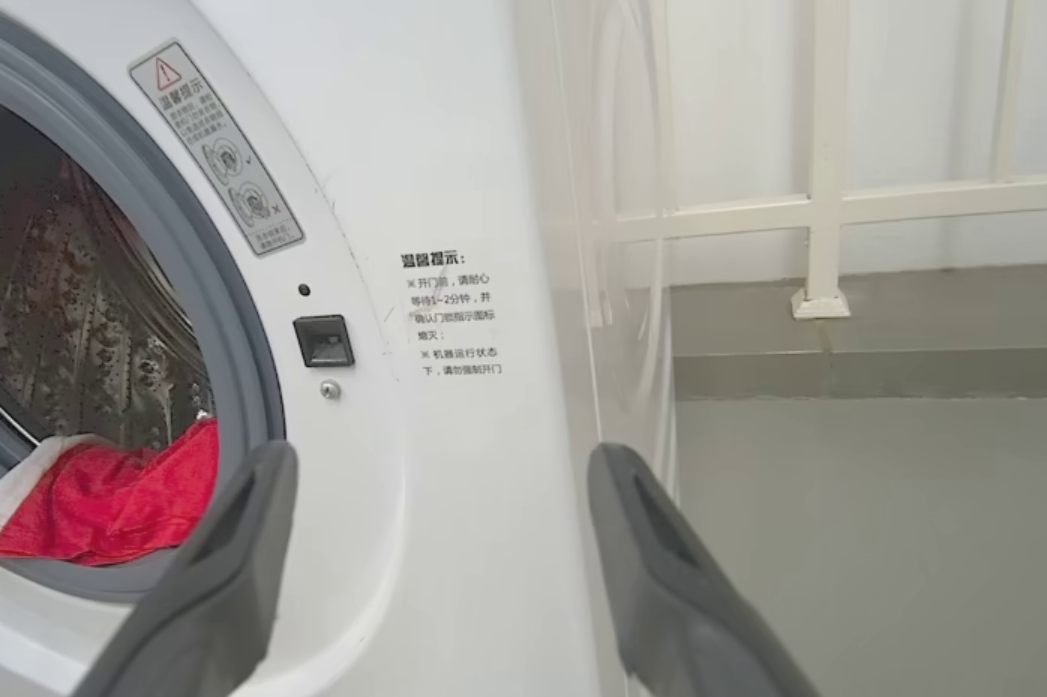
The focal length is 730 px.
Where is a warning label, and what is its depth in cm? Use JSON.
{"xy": [162, 74], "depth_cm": 26.6}
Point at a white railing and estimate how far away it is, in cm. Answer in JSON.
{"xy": [849, 206], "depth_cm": 93.9}
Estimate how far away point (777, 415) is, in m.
0.99
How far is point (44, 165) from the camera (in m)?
0.65
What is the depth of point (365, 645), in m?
0.34
